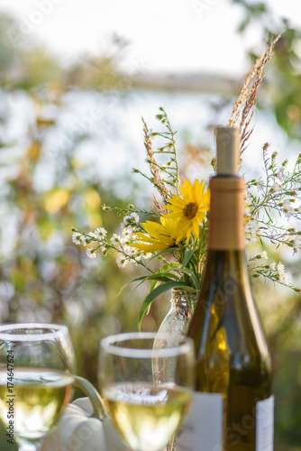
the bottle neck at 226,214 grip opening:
31 millimeters
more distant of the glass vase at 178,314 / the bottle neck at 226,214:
the glass vase
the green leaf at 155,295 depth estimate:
850 millimeters
